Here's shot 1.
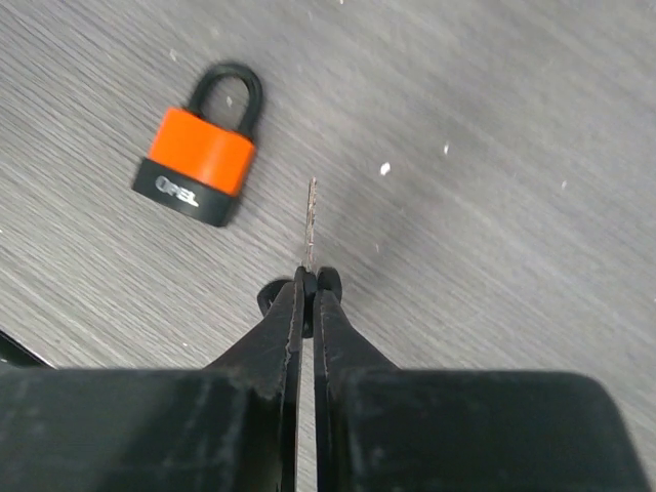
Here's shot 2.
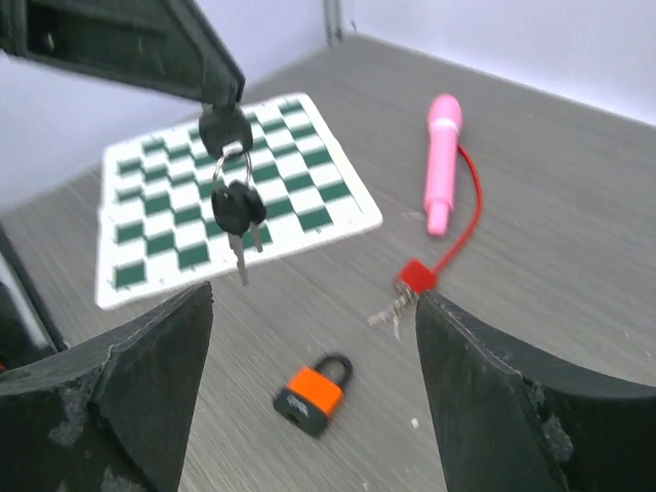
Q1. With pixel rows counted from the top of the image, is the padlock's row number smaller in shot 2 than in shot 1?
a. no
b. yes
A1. a

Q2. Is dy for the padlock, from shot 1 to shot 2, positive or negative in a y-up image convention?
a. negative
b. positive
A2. a

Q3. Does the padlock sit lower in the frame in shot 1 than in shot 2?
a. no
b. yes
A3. a

